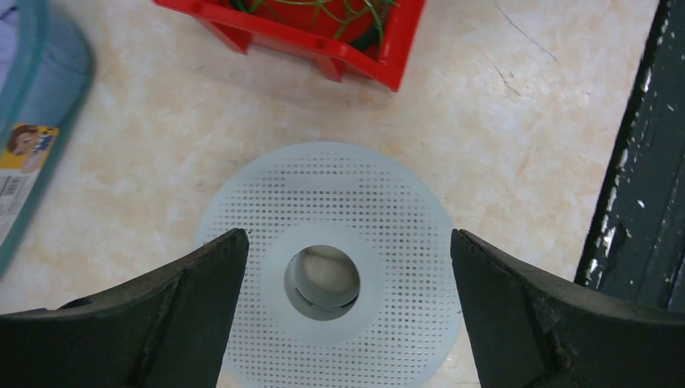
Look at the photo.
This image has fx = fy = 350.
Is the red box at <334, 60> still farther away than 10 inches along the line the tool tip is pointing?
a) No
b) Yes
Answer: a
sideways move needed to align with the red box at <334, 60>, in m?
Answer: left 0.010 metres
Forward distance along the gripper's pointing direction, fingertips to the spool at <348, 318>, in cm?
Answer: 1.0 centimetres
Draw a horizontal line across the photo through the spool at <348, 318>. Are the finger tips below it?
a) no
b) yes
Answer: a
